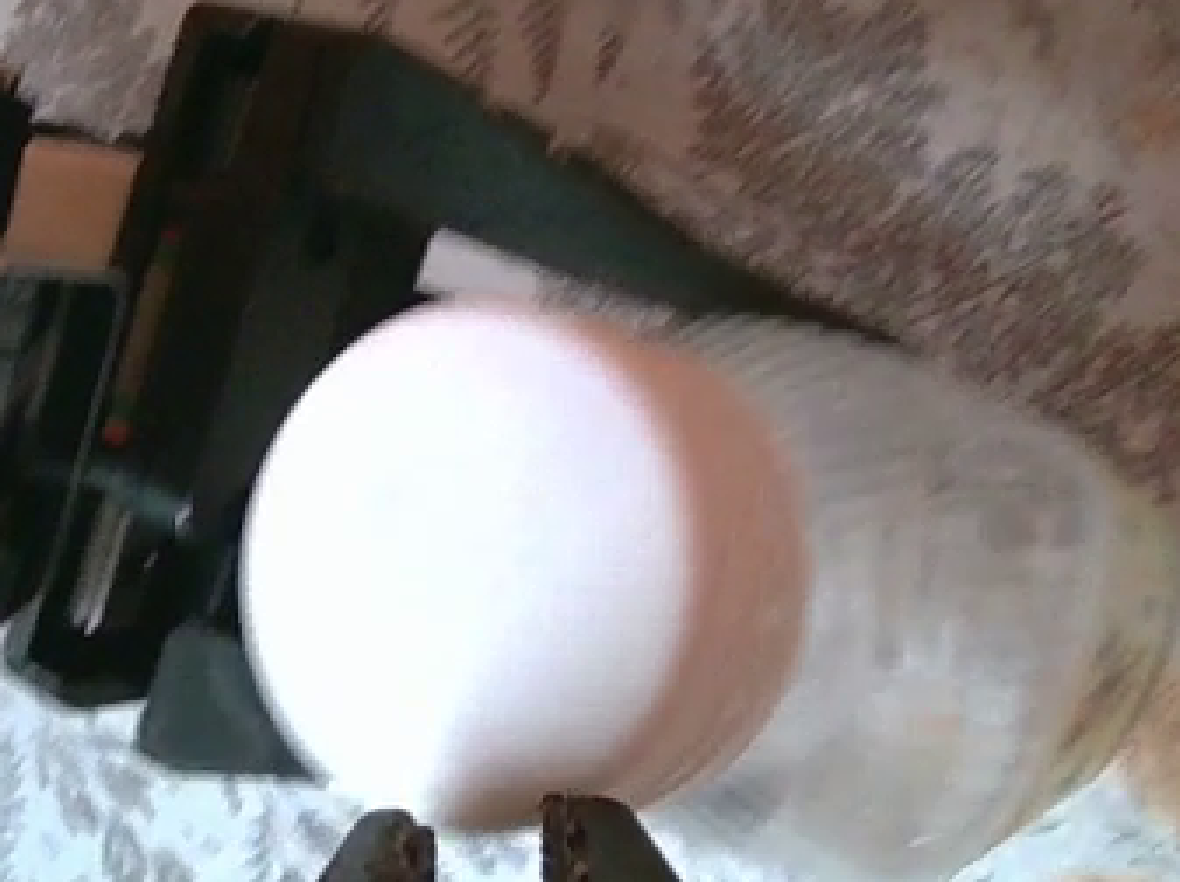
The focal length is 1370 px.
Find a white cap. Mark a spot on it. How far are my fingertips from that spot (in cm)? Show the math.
Where the fingertips would meet: at (489, 868), depth ≈ 9.6 cm
White cap: at (519, 575), depth ≈ 9.6 cm
Ahead = object depth - fingertip depth = 9.6 - 9.6 = 0.0 cm
Right of the fingertips ≈ 0.2 cm
Down from the fingertips ≈ -2.1 cm
Distance = sqrt(ahead^2 + right^2 + down^2) = sqrt(0.0^2 + 0.2^2 + (-2.1)^2) = 2.1 cm
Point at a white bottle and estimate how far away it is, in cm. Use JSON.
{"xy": [747, 575], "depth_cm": 10.0}
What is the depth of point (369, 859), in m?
0.08
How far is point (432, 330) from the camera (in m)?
0.10
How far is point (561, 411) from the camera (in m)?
0.10
